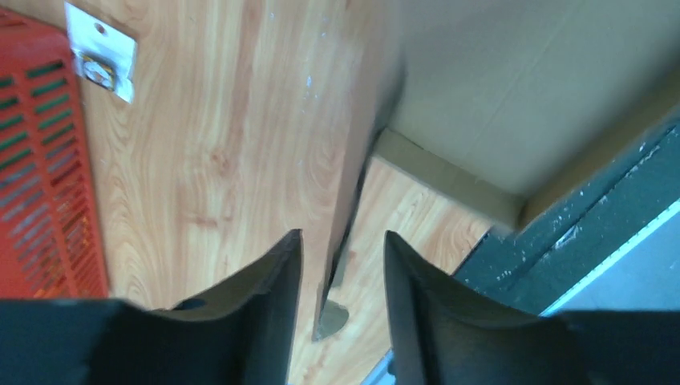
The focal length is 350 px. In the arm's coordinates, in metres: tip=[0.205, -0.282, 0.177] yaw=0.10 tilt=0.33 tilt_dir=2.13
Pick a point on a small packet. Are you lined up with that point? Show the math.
Small packet: at (103, 47)
Spot straight below the gripper: (374, 104)
Offset right in the picture ≈ -0.222 m
Offset up in the picture ≈ 0.036 m
Picture right, in the arm's axes = (cos(yaw), sin(yaw)) = (cos(0.10), sin(0.10)) = (0.995, 0.100)
Picture up, in the arm's axes = (-sin(yaw), cos(yaw)) = (-0.100, 0.995)
Move = offset right * picture right + offset up * picture up = -0.222 * (0.995, 0.100) + 0.036 * (-0.100, 0.995) = (-0.224, 0.014) m
Target = tip + move = (0.205, -0.282) + (-0.224, 0.014) = (-0.019, -0.268) m
Distance to move = sqrt((-0.224)^2 + 0.014^2) = 0.224 m
Lined up (within 0.02 m)? 0.224 >= 0.02, so no
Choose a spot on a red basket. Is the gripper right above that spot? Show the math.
Red basket: at (53, 266)
Spot straight below the gripper: (374, 104)
Offset right in the picture ≈ -0.300 m
Offset up in the picture ≈ -0.157 m
Picture right, in the arm's axes = (cos(yaw), sin(yaw)) = (cos(0.10), sin(0.10)) = (0.995, 0.100)
Picture up, in the arm's axes = (-sin(yaw), cos(yaw)) = (-0.100, 0.995)
Move = offset right * picture right + offset up * picture up = -0.300 * (0.995, 0.100) + (-0.157) * (-0.100, 0.995) = (-0.283, -0.186) m
Target = tip + move = (0.205, -0.282) + (-0.283, -0.186) = (-0.078, -0.468) m
Distance to move = sqrt((-0.283)^2 + (-0.186)^2) = 0.339 m
Lined up (within 0.02 m)? 0.339 >= 0.02, so no
